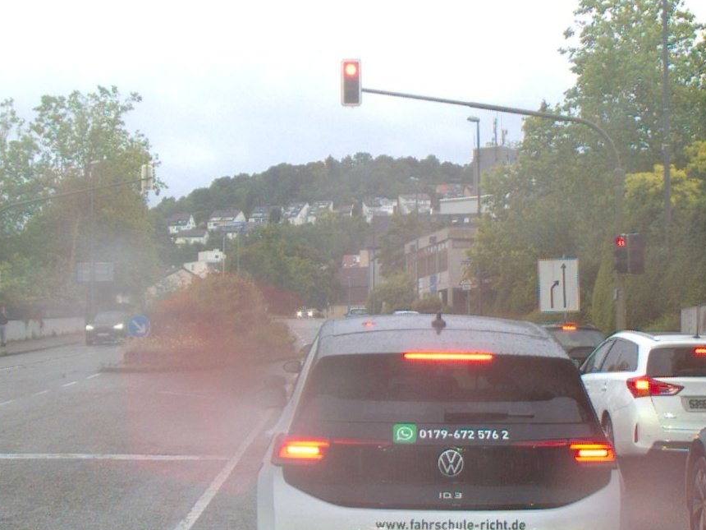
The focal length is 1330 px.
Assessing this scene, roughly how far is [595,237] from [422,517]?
1534 inches

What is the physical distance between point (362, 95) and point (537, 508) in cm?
2412

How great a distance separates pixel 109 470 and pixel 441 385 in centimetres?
855

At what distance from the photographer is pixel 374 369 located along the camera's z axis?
5842 millimetres

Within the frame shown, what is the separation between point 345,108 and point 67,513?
64.1ft

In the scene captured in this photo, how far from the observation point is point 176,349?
36284mm

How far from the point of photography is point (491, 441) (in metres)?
5.72

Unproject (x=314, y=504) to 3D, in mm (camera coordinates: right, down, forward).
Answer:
(-168, 989, 5727)

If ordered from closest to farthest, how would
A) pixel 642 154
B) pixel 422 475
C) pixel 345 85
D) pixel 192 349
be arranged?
1. pixel 422 475
2. pixel 345 85
3. pixel 192 349
4. pixel 642 154

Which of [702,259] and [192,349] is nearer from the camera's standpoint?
[702,259]

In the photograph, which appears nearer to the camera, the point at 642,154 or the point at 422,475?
the point at 422,475

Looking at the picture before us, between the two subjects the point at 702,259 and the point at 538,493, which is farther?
the point at 702,259

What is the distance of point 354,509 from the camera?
5759 millimetres

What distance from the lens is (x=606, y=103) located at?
60108 mm

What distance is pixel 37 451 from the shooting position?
50.1 ft

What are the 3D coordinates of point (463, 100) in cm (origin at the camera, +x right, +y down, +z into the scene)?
(245, -346, 2952)

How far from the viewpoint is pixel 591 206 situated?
46.5 m

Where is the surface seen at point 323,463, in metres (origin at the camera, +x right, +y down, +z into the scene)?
(-0.13, 0.84, 5.85)

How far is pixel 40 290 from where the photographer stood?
234ft

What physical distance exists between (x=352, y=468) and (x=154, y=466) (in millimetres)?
8610

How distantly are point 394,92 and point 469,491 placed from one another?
24396mm

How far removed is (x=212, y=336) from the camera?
38074 mm

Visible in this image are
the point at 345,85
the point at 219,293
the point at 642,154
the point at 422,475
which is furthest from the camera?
the point at 642,154
